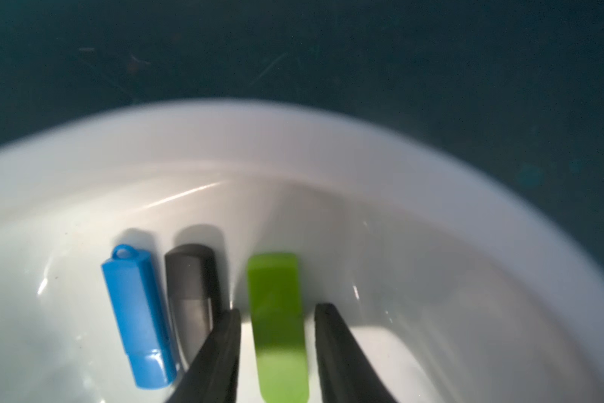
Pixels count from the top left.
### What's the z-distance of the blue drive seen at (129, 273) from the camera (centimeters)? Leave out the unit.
8.8

